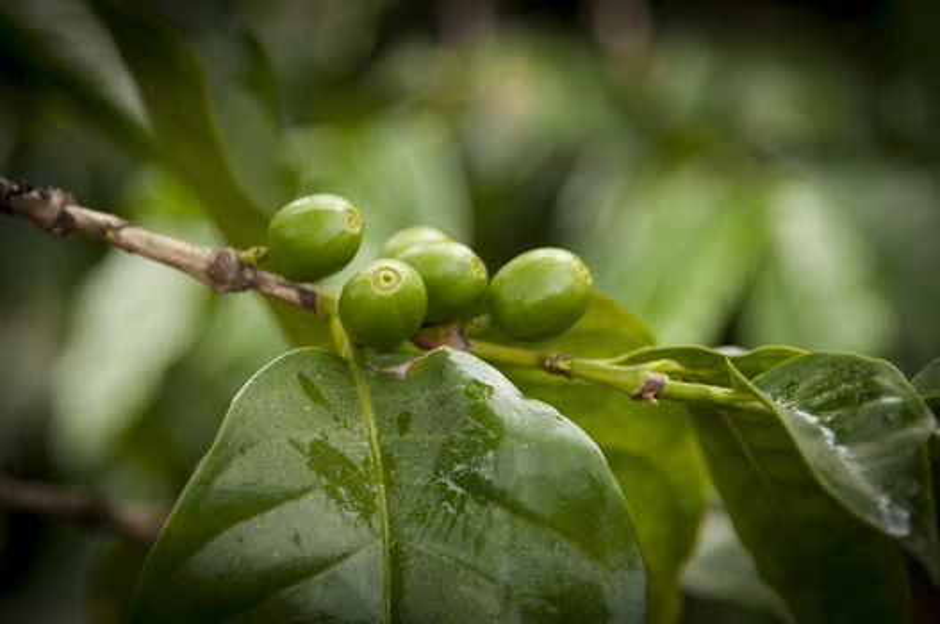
Input: To pick up the green coffee cherry at pixel (539, 295), how wide is it across?
Output: 1.2cm.
Input: Give me the range from the camera to the cluster of green coffee cherry at pixel (425, 277).
Output: 19.0cm.
Input: how far away is the green coffee cherry at pixel (539, 295) from the camera in this shot
Output: 18.9cm.
